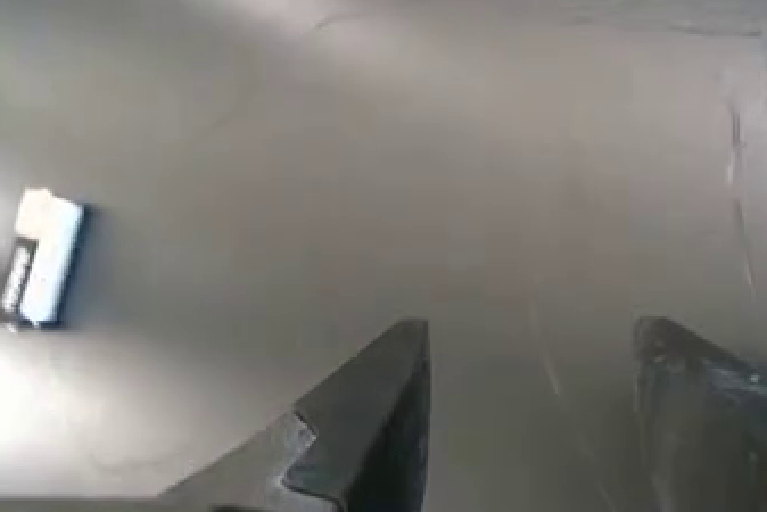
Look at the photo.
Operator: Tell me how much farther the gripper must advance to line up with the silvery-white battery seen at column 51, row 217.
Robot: About 14.5 cm.
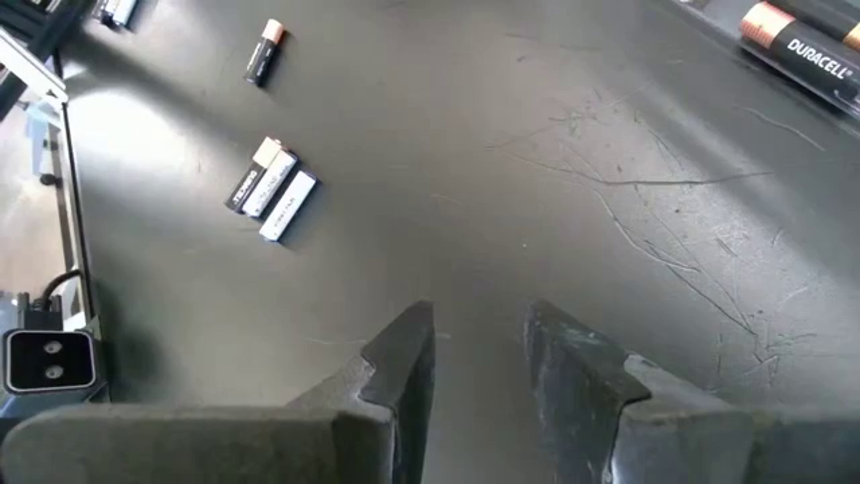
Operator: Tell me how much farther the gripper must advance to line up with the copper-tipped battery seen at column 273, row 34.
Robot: About 21.7 cm.
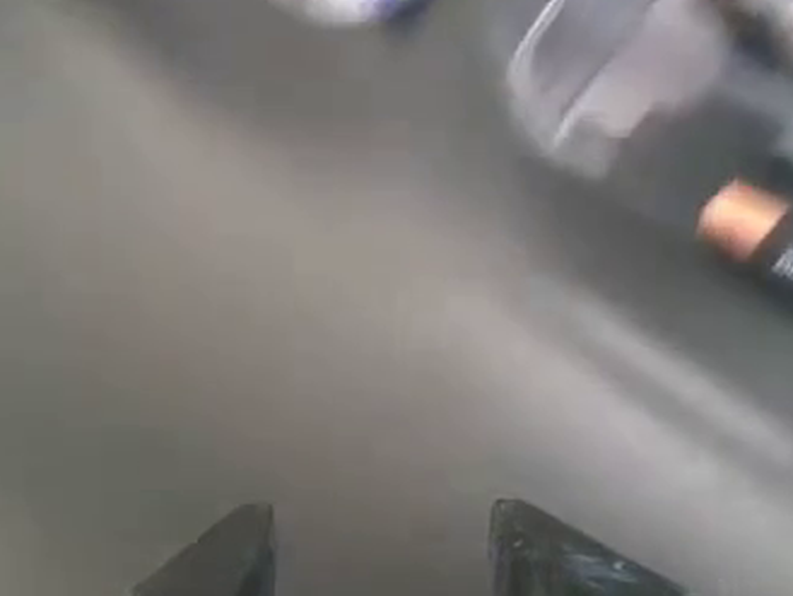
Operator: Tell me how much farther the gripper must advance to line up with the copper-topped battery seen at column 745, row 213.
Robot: About 8.3 cm.
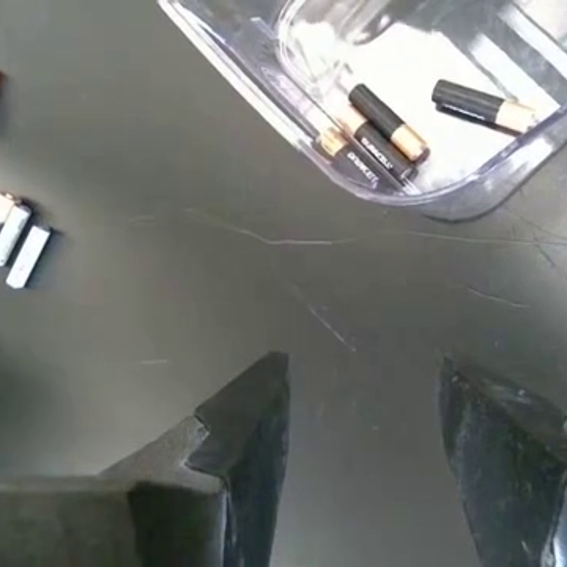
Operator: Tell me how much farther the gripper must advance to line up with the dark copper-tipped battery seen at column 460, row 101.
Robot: About 14.1 cm.
